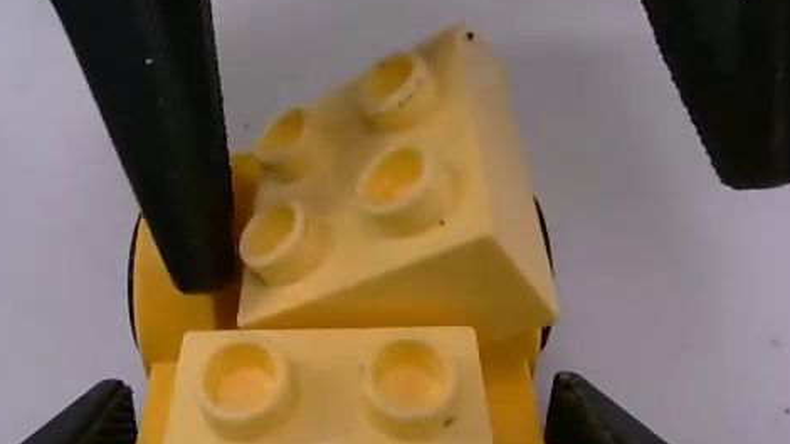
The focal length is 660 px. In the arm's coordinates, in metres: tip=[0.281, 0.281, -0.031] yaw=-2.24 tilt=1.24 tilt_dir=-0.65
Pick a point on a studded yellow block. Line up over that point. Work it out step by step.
Studded yellow block: pixel (395, 216)
Going straight down, the gripper lands at: (338, 414)
Offset right in the image ≈ 0.009 m
Offset up in the image ≈ 0.003 m
Image right, in the arm's axes = (cos(yaw), sin(yaw)) = (cos(-2.24), sin(-2.24)) = (-0.620, -0.784)
Image up, in the arm's axes = (-sin(yaw), cos(yaw)) = (0.784, -0.620)
Move = offset right * image right + offset up * image up = 0.009 * (-0.620, -0.784) + 0.003 * (0.784, -0.620) = (-0.003, -0.009) m
Goal = tip + move = (0.281, 0.281) + (-0.003, -0.009) = (0.278, 0.272) m
Distance to move = sqrt((-0.003)^2 + (-0.009)^2) = 0.009 m
Lined up to begin with (within 0.02 m)? 0.009 < 0.02, so yes
